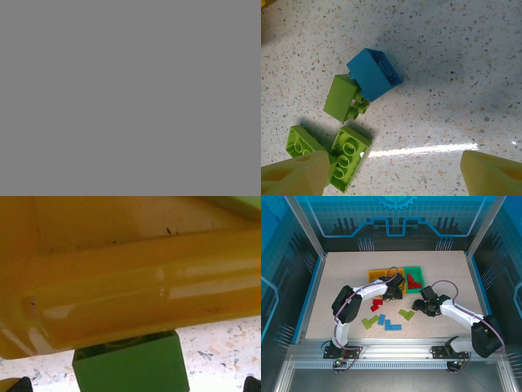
Which has more distance from the camera: pixel (159,200) or the yellow bin near (197,284)? pixel (159,200)
What's the depth to pixel (29,374) (cm)? 11.9
Which is closer to where the photo was taken from, pixel (134,224) or pixel (242,365)? pixel (134,224)
Does pixel (24,387) fall at a range of less than 22 cm from the camera? (Y/N) Y
depth from camera for pixel (26,233)
Measure in cm. 8.9
